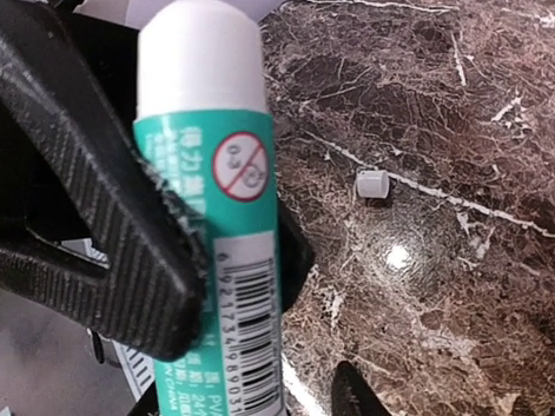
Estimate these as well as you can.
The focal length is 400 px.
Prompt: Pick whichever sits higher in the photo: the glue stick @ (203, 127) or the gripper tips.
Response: The glue stick @ (203, 127)

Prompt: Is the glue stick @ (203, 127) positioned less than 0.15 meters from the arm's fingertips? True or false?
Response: True

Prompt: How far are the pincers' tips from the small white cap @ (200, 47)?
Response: 8.0 centimeters

